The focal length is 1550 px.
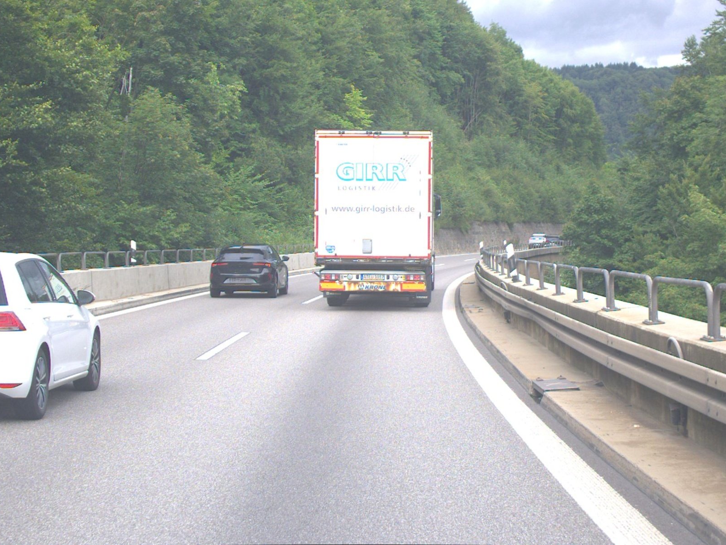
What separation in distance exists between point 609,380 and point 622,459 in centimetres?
487

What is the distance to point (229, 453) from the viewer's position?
37.2 feet

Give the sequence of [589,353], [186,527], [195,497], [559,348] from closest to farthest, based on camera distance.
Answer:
1. [186,527]
2. [195,497]
3. [589,353]
4. [559,348]

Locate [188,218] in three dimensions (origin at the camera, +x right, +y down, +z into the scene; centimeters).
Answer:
(-658, -201, 5844)

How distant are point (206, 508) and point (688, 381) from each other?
409 cm

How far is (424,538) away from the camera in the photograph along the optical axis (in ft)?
26.4

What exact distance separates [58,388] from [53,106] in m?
24.2

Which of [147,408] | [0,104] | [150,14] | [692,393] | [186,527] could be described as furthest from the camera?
[150,14]

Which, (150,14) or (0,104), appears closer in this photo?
(0,104)

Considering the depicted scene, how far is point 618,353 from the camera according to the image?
14.2 m

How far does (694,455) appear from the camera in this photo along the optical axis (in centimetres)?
1051

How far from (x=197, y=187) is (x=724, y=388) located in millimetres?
48854

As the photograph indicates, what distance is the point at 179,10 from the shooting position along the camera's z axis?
201 ft

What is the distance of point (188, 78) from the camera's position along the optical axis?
61.4m

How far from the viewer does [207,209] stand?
60.4 metres

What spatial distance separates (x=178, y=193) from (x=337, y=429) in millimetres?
47884

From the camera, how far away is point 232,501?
9147 millimetres

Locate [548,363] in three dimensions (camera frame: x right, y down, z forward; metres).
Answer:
(2.15, 1.05, 18.09)

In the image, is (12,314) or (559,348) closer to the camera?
(12,314)

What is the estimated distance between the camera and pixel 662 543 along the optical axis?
801 cm

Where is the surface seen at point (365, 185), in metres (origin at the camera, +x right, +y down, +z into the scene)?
(0.04, -1.83, 32.93)

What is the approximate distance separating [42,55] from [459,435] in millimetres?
28151

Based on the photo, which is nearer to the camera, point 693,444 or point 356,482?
point 356,482
